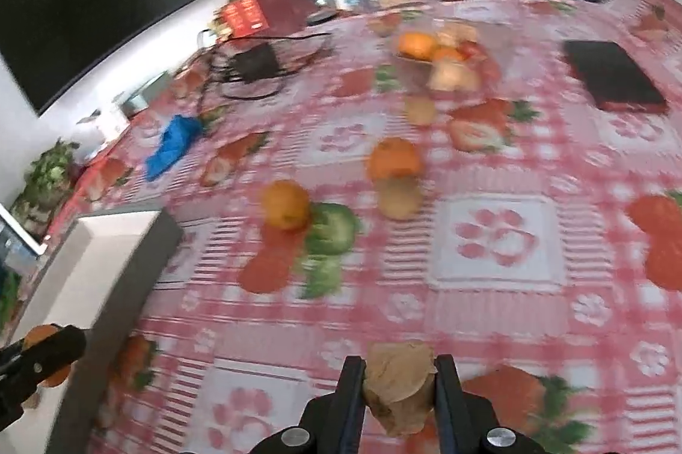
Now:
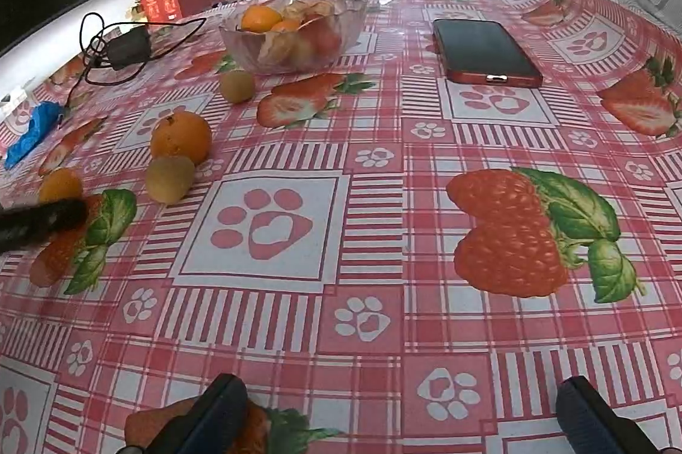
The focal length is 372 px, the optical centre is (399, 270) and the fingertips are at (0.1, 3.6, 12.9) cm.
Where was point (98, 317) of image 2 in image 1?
[353, 318]
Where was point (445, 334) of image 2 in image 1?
[643, 318]
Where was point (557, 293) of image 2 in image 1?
out of view
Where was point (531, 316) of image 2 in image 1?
out of view
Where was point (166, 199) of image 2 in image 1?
[399, 215]
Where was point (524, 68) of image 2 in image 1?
[652, 95]
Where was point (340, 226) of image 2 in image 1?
[559, 240]
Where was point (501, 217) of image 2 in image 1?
[666, 234]
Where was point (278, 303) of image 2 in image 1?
[530, 300]
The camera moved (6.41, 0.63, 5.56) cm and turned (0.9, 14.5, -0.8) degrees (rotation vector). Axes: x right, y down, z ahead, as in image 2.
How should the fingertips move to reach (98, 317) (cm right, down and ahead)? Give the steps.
In image 1: (353, 318)
Lens distortion: too large to triangulate
Depth by eye ≈ 12.7 cm
Right of the camera ≈ -13.7 cm
Down from the camera ≈ 2.1 cm
Offset = (right, down, depth) - fingertips = (-13.7, 2.1, 12.7) - (0.1, 3.6, 12.9) = (-13.8, -1.5, -0.2) cm
Is that point where the fingertips would close? no
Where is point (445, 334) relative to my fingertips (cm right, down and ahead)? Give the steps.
In image 1: (643, 318)
Lens distortion: too large to triangulate
Depth by eye ≈ 12.7 cm
Right of the camera = (x - centre x) * depth / focal length = (445 - 399) * 12.7 / 372 = 1.6 cm
Down from the camera = (y - centre y) * depth / focal length = (334 - 270) * 12.7 / 372 = 2.2 cm
Offset = (right, down, depth) - fingertips = (1.6, 2.2, 12.7) - (0.1, 3.6, 12.9) = (1.5, -1.4, -0.2) cm
Is that point where the fingertips would close? maybe
